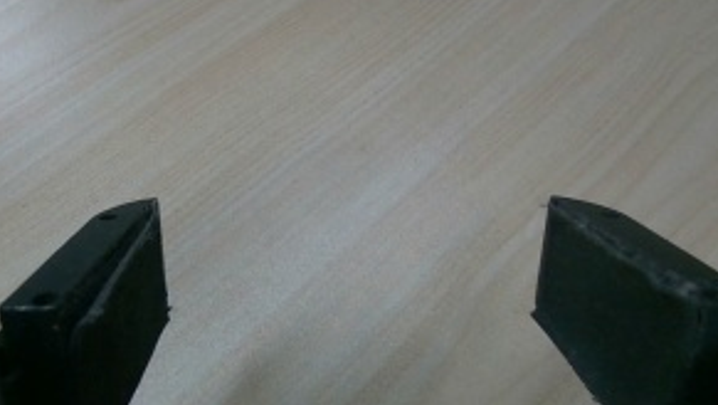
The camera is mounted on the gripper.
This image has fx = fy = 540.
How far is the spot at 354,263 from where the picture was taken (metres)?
0.148
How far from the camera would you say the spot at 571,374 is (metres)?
0.136
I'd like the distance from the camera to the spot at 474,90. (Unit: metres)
0.179
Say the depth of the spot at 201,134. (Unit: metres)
0.168
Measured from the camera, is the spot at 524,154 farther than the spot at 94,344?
Yes
